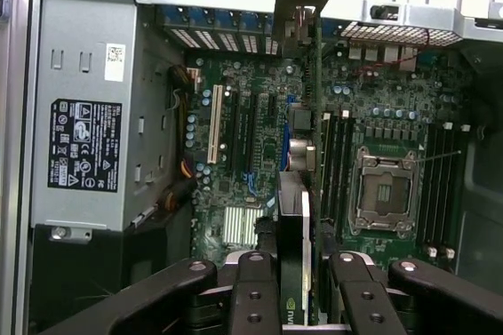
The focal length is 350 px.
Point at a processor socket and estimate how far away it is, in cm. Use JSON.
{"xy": [384, 189], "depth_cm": 39.8}
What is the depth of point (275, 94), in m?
0.393
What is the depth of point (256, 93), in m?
0.392
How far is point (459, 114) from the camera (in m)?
0.397
